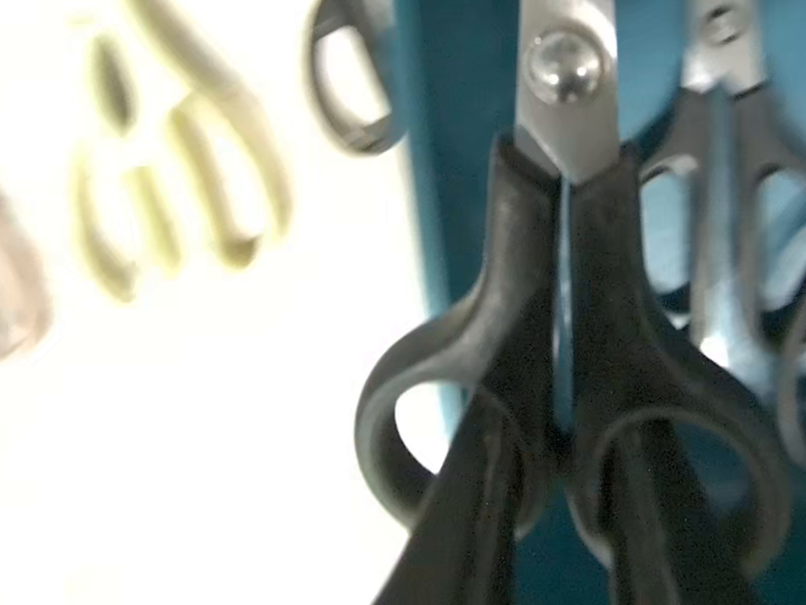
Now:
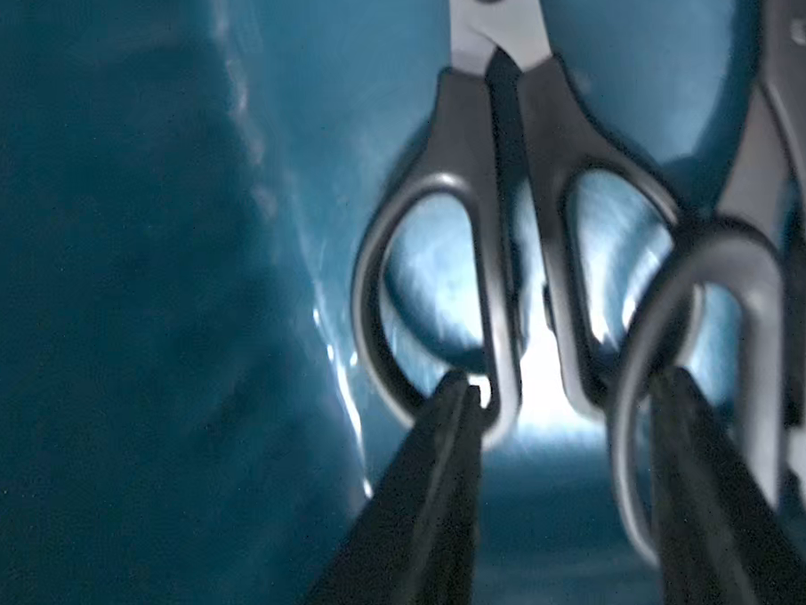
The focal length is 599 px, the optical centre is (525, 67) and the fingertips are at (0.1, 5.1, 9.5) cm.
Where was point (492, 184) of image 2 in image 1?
[706, 171]
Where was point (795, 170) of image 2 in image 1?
out of view
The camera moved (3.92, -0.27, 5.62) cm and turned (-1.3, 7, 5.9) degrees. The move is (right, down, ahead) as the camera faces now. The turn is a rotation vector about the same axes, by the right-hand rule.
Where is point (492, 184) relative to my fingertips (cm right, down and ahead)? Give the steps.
Match in image 1: (706, 171)
Lens distortion: small
With the camera's turn undone = (706, 171) rotated by (1.3, -7, -5.9) degrees = (637, 139)
Shift in x = 637 - 492 = 145 px
Pixels from centre = 637 - 525 = 112 px
Depth = (focal length * move right - pixels from centre * move ahead) / shift = (599 * 3.92 - 112 * 5.62) / 145 = (2348.08 - 629.44) / 145 = 1718.64 / 145 = 11.9 cm
Right of the camera = (x - centre x) * depth / focal length = (492 - 525) * 11.9 / 599 = -0.7 cm
Down from the camera = (y - centre y) * depth / focal length = (184 - 67) * 11.9 / 599 = 2.3 cm
Offset = (right, down, depth) - fingertips = (-0.7, 2.3, 11.9) - (0.1, 5.1, 9.5) = (-0.8, -2.8, 2.4) cm
Between the fingers? no
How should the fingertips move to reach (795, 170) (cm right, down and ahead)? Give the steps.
Match in image 1: out of view, so can't triangulate
Depth by eye: about 11.7 cm
Right of the camera = (x - centre x) * depth / focal length = (795 - 525) * 11.7 / 599 = 5.3 cm
Down from the camera = (y - centre y) * depth / focal length = (170 - 67) * 11.7 / 599 = 2.0 cm
Offset = (right, down, depth) - fingertips = (5.3, 2.0, 11.7) - (0.1, 5.1, 9.5) = (5.2, -3.1, 2.2) cm
Between the fingers? no
